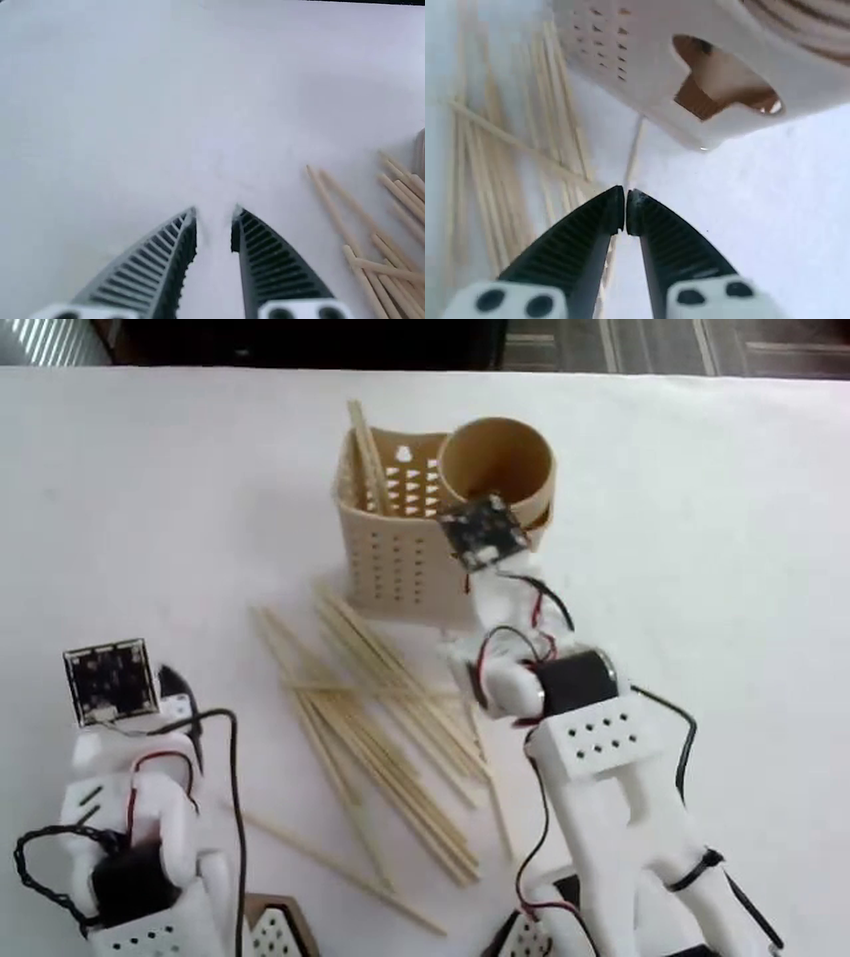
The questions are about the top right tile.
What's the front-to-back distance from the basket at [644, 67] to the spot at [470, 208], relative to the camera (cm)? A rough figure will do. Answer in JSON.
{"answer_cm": 6}
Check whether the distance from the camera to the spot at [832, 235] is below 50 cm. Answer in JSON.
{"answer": true}
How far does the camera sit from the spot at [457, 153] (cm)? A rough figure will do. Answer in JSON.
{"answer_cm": 22}
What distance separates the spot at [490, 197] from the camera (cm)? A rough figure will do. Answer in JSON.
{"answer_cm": 22}
